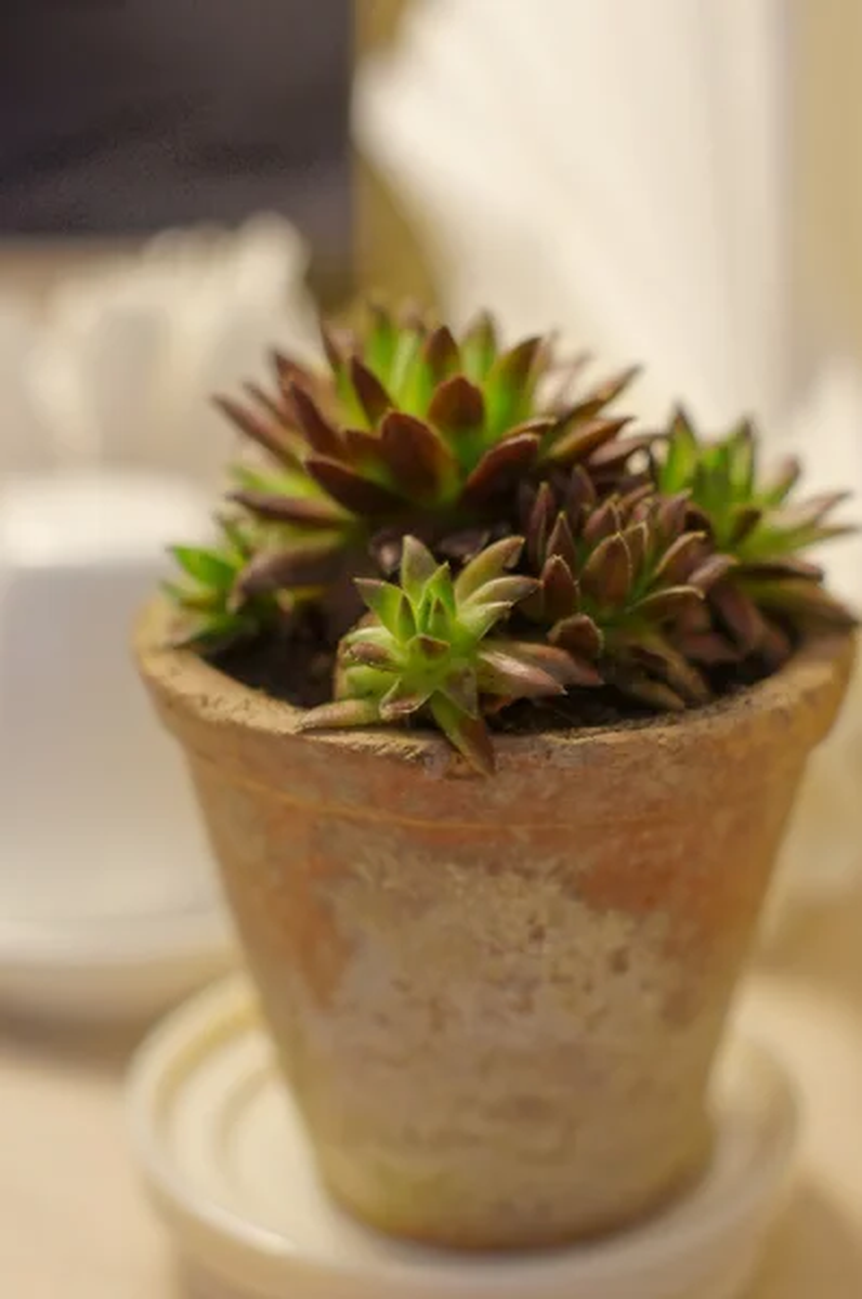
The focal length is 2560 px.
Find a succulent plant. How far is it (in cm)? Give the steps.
Location: (494, 542)
Edges: (176, 548), (819, 574)
Span in the image = √((819 - 176)² + (574 - 548)²) = 644 px
Real span ≈ 9.5 cm
Depth = focal length · real span / span in the image = 2560 · 9.5 / 644 = 37.8 cm
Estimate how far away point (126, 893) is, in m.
0.512
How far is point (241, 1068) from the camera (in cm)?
45.7
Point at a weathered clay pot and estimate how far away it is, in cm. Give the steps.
Location: (497, 938)
Edges: (230, 899), (737, 971)
Span in the image = √((737 - 230)² + (971 - 899)²) = 512 px
Real span ≈ 7.6 cm
Depth = focal length · real span / span in the image = 2560 · 7.6 / 512 = 38.0 cm
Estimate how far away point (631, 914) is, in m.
0.377
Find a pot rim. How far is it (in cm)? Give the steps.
Location: (427, 745)
Edges: (148, 680), (837, 706)
Span in the image = √((837 - 148)² + (706 - 680)²) = 689 px
Real span ≈ 10.1 cm
Depth = focal length · real span / span in the image = 2560 · 10.1 / 689 = 37.5 cm
